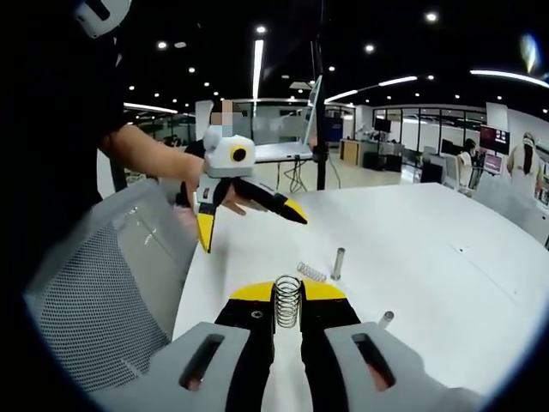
The Euclidean distance from the held spring seen at x=288, y=308 to pixel x=220, y=218 measures 40.9 cm.
The estimated depth of the held spring seen at x=288, y=308 from the camera is 10.6 cm.
In terms of distance to the camera, between pixel x=360, y=99 and pixel x=323, y=214 the larger belongs to pixel x=360, y=99.
Pixel x=310, y=228 lies at roughly 42.0 cm from the camera.
The picture puts pixel x=196, y=303 at a depth of 21.6 cm.
For pixel x=389, y=282 versus pixel x=220, y=218, the deeper object is pixel x=220, y=218.
